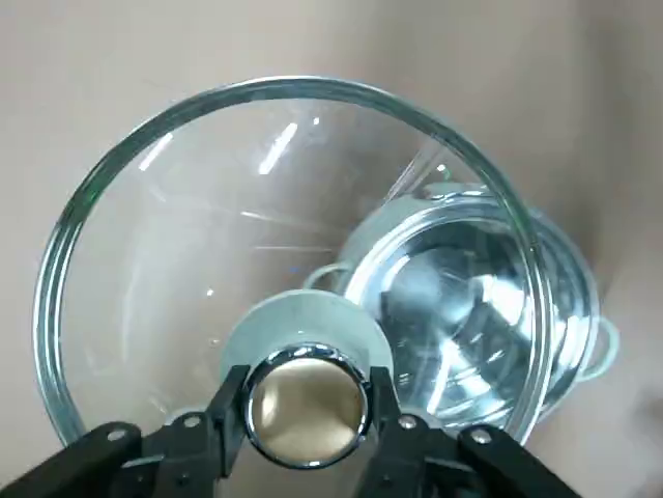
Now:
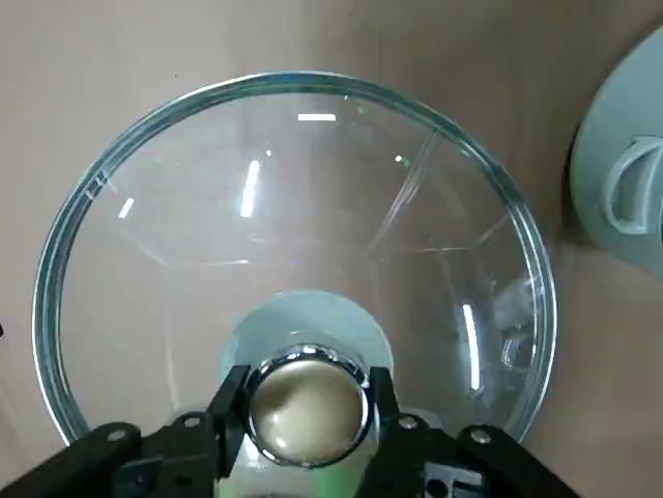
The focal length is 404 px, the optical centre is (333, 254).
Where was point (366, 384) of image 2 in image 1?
moved
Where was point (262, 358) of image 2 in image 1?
moved
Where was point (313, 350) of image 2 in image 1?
moved
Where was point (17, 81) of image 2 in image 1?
out of view
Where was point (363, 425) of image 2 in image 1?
moved
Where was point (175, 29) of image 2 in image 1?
[52, 75]
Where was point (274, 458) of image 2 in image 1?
moved
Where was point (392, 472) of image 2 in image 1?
on the gripper
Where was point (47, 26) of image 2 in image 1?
out of view
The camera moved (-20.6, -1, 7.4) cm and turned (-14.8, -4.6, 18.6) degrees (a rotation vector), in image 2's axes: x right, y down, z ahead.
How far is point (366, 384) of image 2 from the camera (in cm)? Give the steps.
Same point in image 1: it moved, so can't triangulate
Estimated depth ~ 13.4 cm
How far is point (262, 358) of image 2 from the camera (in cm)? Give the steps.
Same point in image 1: it moved, so can't triangulate
Estimated depth ~ 14.5 cm
